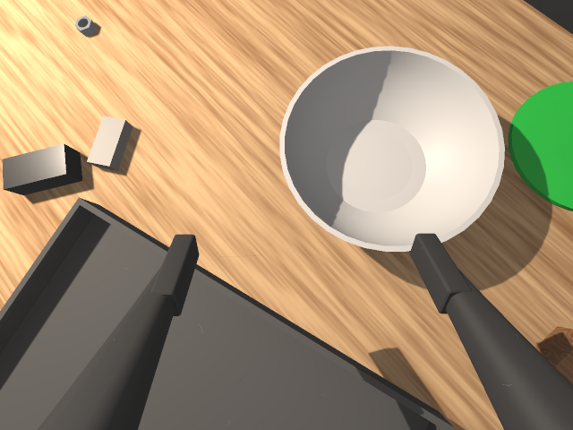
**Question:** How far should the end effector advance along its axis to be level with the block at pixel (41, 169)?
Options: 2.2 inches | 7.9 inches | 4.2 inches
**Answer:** 4.2 inches

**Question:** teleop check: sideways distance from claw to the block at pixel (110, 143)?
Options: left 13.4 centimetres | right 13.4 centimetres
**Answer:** left 13.4 centimetres

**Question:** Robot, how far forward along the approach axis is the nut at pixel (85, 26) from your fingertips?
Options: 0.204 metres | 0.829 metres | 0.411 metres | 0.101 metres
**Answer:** 0.204 metres

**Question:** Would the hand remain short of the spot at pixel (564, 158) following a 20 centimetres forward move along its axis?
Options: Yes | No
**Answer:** No

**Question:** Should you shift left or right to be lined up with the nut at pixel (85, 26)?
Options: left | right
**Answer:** left

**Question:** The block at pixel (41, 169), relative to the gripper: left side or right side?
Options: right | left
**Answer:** left

